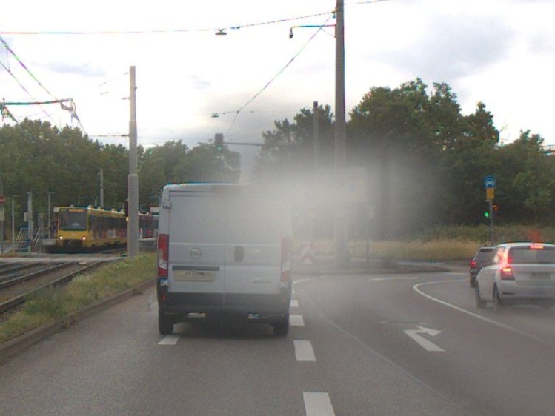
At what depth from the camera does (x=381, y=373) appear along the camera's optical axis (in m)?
13.8

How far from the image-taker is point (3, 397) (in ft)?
36.2

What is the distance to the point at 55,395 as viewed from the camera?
11.2 meters

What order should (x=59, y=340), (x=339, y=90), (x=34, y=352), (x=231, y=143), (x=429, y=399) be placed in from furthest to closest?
1. (x=231, y=143)
2. (x=339, y=90)
3. (x=59, y=340)
4. (x=34, y=352)
5. (x=429, y=399)

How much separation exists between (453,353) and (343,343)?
185 cm

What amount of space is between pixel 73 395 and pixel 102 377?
1.40 meters

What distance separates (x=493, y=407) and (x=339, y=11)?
4453 centimetres

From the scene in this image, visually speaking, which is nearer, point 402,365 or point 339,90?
point 402,365

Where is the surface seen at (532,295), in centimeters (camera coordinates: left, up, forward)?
(-511, -168, 2429)

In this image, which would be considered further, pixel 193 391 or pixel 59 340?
pixel 59 340

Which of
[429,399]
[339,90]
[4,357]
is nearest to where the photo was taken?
[429,399]

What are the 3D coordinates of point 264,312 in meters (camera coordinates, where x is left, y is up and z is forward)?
(0.19, -1.43, 17.12)

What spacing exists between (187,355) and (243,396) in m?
3.83

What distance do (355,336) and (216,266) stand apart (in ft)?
9.74

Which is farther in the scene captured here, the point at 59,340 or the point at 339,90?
the point at 339,90

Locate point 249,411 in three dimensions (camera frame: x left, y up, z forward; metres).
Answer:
(0.25, -1.69, 10.40)

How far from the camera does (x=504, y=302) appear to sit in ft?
81.7

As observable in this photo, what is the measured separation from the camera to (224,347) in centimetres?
1651

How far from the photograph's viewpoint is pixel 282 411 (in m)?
10.5

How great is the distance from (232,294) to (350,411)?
6.74 meters

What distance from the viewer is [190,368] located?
13766 mm

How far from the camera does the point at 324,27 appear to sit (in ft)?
180

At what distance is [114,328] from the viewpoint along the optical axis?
64.0ft
